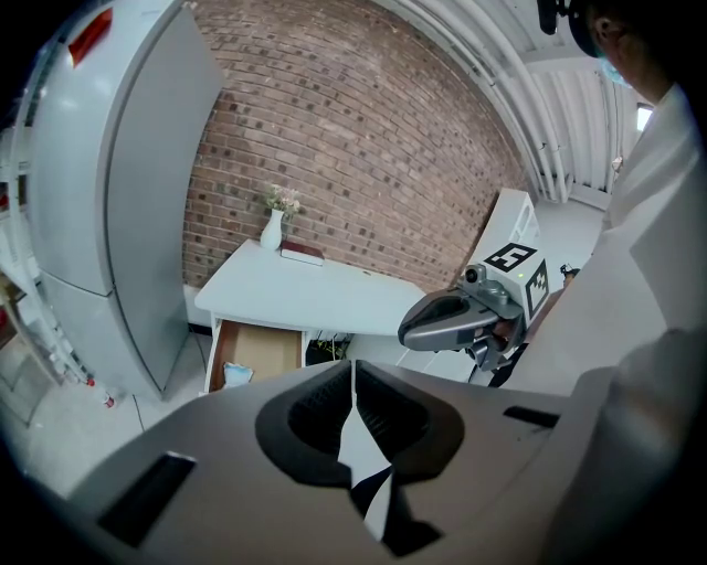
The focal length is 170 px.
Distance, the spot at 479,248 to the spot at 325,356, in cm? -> approx. 177.0cm
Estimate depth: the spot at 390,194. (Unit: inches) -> approx. 40.5in
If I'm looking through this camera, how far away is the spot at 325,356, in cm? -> approx. 127.7cm
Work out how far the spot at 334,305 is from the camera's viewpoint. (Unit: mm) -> approx. 648mm
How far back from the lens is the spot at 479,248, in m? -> approx. 1.429m
